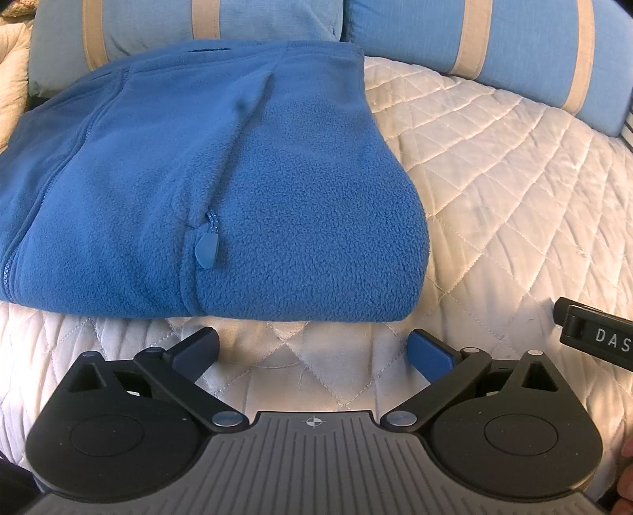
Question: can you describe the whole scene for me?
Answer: a folded blue fleece with a zip pocket sits on a white quilted cover, and blue cushions with tan stripes line the back. a black and grey gripper with open jaws fills the bottom of the view. part of a black object with white lettering pokes in from the right, with a bit of a hand below it.

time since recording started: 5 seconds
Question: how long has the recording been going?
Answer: it's been going for 5 seconds.

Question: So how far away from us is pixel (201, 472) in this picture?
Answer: 4 centimetres.

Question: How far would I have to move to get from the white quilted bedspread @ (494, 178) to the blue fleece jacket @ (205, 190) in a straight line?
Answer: 19 centimetres.

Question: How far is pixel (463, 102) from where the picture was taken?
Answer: 24 centimetres.

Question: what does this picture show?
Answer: a folded blue fleece garment lies on a white quilted cover, with a black and grey gripper in front of it and blue cushions behind.

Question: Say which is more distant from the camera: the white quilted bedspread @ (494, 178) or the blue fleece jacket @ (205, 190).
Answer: The white quilted bedspread.

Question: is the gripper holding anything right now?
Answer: no, its jaws are open and not holding anything.

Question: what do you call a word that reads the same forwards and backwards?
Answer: it's called a palindrome.

